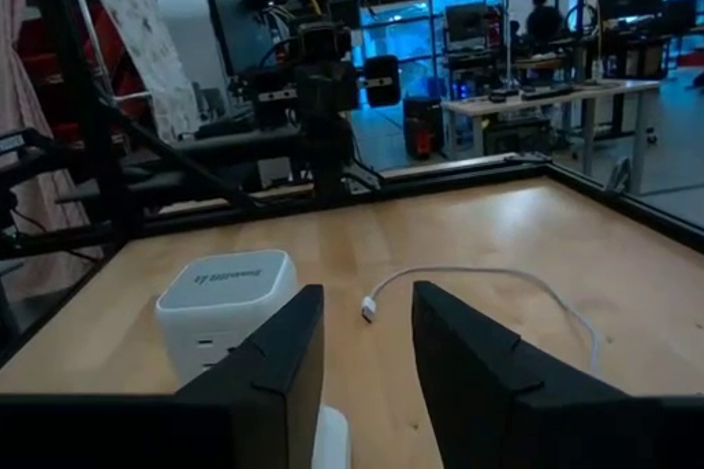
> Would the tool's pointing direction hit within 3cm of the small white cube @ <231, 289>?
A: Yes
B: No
B
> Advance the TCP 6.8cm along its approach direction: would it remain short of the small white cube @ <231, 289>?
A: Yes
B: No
A
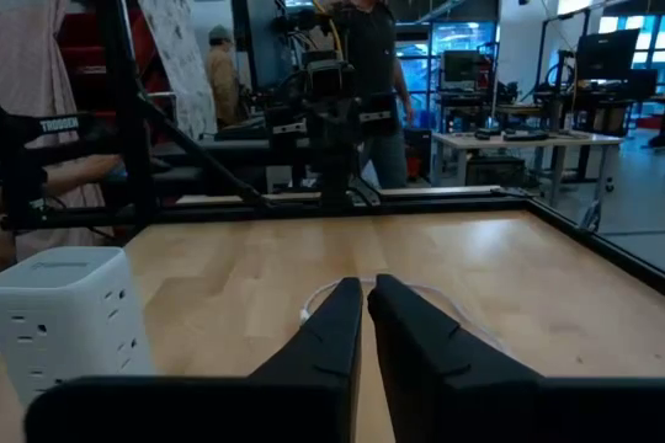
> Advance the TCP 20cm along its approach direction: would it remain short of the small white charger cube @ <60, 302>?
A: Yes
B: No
B
